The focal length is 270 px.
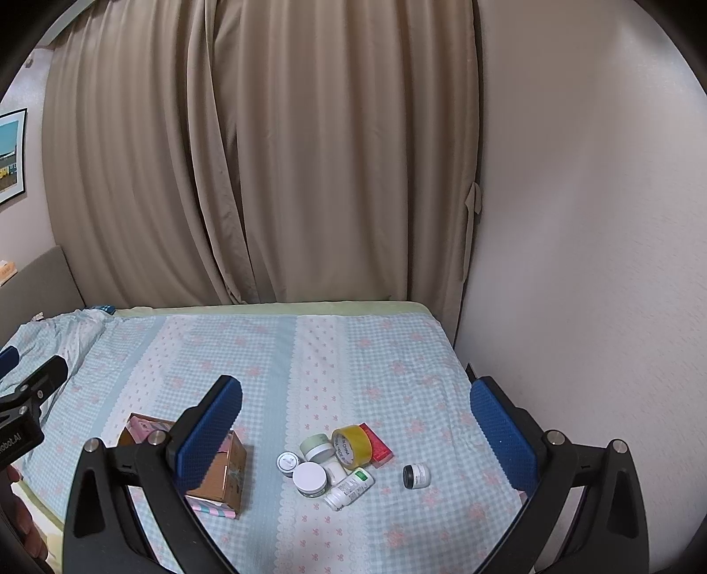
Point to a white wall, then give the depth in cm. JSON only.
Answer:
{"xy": [583, 247], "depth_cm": 39.4}

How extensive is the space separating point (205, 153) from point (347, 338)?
2.704 ft

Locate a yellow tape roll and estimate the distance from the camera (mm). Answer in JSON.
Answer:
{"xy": [351, 445], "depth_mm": 453}

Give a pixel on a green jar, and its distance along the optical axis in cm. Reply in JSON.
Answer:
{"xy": [317, 446], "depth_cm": 49.4}

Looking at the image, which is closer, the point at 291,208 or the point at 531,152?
the point at 531,152

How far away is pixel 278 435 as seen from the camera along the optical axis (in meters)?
0.55

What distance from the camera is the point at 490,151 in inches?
27.10

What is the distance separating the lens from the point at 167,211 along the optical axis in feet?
2.74

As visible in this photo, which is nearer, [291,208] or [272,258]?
[291,208]

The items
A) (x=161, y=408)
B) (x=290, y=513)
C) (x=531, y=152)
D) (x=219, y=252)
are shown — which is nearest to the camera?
(x=290, y=513)

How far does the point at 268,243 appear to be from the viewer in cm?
97.4

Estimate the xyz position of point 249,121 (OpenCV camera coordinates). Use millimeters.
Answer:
(-358, -600, 723)

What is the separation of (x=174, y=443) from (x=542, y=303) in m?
0.71

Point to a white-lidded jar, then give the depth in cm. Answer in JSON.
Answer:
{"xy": [310, 478], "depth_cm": 43.2}

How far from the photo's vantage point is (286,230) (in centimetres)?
90.5

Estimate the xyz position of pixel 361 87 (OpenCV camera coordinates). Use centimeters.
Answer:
(2.0, -67.2, 66.7)

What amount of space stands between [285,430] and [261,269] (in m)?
0.69

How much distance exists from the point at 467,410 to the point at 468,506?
0.820ft

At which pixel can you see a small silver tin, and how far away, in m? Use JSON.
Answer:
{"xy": [288, 463], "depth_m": 0.471}

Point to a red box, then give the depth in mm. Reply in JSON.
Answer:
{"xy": [376, 444], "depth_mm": 498}

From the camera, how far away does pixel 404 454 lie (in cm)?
50.1

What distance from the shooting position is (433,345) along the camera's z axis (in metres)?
0.80

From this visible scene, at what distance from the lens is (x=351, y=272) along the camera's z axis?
982mm
